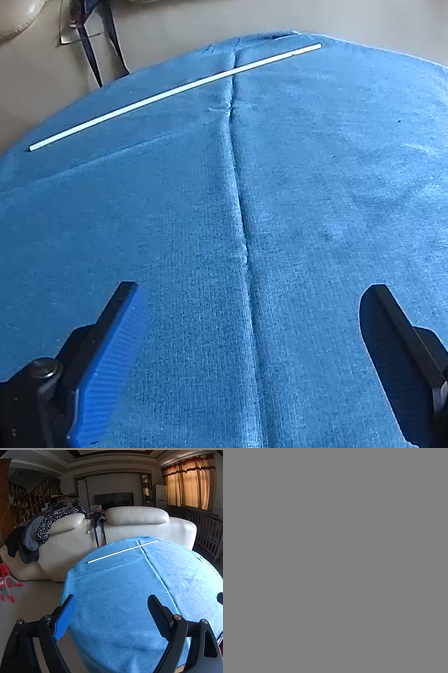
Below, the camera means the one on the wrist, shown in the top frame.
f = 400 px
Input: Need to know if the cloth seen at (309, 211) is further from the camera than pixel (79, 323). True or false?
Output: true
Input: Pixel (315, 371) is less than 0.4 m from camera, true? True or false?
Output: true
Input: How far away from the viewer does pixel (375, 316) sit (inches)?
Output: 4 in
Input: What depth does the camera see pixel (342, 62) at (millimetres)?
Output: 650 mm
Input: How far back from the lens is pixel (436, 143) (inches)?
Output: 18 in
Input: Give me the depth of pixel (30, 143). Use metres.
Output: 0.62 m
